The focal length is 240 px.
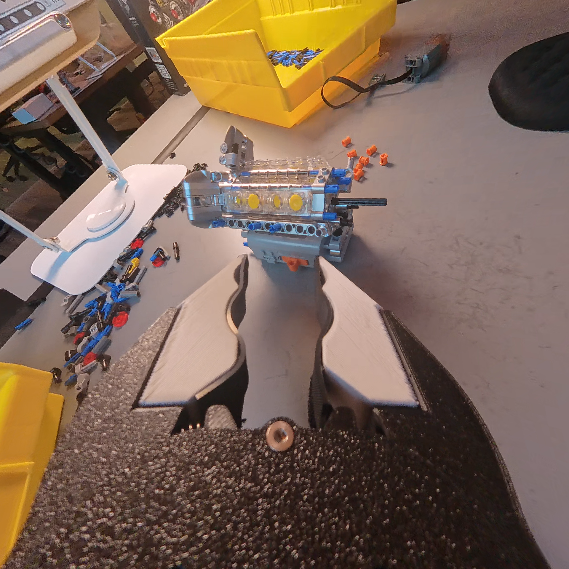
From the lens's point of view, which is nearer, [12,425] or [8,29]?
[12,425]

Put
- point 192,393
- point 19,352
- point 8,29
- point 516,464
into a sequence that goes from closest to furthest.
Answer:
point 192,393
point 516,464
point 8,29
point 19,352

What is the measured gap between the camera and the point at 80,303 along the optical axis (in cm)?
27.1

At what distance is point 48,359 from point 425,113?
468mm

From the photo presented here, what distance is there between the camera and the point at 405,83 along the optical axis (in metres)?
0.298

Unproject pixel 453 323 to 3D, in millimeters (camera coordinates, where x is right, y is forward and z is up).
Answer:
(107, 150, -24)

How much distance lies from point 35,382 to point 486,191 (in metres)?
0.375

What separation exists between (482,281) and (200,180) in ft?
0.658

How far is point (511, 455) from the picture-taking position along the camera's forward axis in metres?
0.115

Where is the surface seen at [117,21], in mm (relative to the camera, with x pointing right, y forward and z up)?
(-994, 1418, 1562)

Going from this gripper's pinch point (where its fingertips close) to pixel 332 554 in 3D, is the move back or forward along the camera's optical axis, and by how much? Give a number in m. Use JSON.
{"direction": "back", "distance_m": 0.115}

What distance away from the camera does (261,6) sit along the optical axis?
1.429 feet

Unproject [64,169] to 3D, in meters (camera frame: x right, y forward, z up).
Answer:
(-1.474, 1.597, 0.772)

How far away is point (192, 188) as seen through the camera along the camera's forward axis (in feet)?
0.526

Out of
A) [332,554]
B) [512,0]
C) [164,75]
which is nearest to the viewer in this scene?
[332,554]

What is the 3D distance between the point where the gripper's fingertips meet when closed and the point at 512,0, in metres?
0.501

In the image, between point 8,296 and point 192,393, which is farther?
point 8,296

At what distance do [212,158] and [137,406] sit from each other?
1.196 feet

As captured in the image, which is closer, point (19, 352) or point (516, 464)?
point (516, 464)

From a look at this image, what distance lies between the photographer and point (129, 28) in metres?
1.385

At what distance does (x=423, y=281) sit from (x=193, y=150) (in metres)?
0.383

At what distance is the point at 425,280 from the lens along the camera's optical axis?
0.556 ft

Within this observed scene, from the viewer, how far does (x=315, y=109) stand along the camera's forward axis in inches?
12.76

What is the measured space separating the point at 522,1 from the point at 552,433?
51.3 centimetres

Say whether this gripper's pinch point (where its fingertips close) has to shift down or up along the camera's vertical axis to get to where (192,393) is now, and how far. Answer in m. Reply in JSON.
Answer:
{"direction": "down", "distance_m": 0.044}

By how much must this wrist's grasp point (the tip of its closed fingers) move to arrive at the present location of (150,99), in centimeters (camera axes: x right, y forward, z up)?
(-104.8, 172.2, 143.6)

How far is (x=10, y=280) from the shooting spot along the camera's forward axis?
1.126ft
